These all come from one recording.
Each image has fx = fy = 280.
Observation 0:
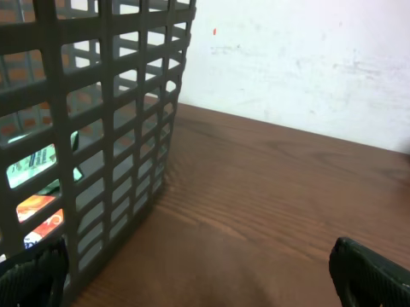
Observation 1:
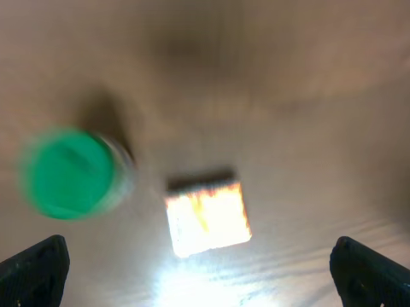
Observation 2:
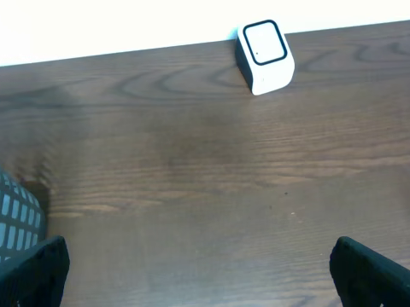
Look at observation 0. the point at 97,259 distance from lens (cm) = 24.1
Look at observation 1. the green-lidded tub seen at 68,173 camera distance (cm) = 19.8
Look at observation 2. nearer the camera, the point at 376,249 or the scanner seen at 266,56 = point at 376,249
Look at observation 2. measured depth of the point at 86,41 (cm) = 57.4
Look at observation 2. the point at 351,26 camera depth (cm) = 66.2
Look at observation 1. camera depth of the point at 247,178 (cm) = 28.5
